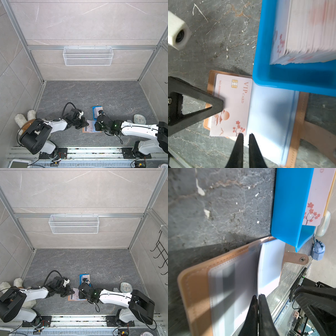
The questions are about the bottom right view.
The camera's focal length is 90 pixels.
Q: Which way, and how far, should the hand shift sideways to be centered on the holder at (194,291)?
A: For the holder at (194,291): 0.045 meters to the left.
